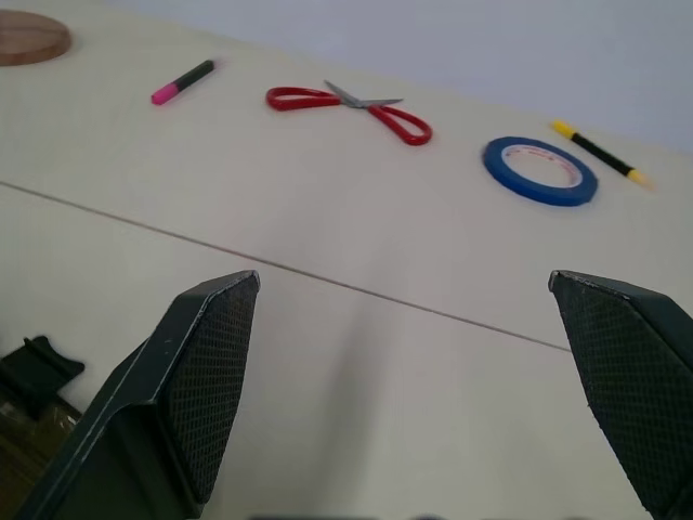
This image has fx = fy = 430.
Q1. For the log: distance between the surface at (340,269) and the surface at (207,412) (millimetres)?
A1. Approx. 210 millimetres

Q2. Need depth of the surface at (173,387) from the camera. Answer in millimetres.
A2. Approx. 59 millimetres

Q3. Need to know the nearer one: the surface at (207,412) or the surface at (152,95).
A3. The surface at (207,412)

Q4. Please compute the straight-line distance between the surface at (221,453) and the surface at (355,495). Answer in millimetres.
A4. Approx. 118 millimetres

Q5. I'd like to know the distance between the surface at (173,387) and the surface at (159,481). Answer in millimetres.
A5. Approx. 15 millimetres

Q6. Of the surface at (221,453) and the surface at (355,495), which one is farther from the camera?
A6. The surface at (355,495)

